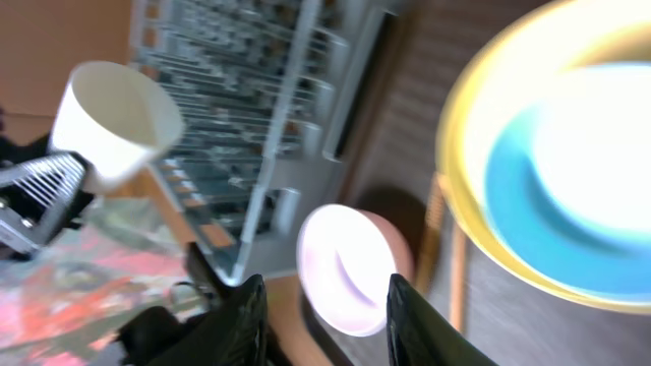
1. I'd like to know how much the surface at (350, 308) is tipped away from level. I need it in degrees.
Roughly 69 deg.
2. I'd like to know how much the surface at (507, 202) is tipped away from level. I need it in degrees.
Roughly 72 deg.
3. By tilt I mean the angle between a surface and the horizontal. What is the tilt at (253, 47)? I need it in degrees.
Roughly 2 deg.
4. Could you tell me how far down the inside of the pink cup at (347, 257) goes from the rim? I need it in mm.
Roughly 41 mm.
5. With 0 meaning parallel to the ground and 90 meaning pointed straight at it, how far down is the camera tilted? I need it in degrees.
Roughly 44 deg.
